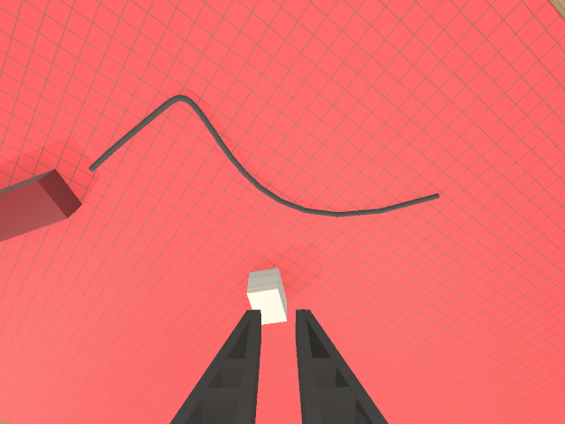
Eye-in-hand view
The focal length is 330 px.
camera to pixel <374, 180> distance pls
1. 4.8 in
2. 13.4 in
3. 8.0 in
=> 2
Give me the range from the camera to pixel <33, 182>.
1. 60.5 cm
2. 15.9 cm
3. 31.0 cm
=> 3
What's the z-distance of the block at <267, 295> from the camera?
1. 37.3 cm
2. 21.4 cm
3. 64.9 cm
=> 1
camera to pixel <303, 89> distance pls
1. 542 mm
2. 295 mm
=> 2
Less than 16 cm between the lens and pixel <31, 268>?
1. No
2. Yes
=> 1
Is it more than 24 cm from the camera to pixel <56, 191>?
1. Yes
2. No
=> 1
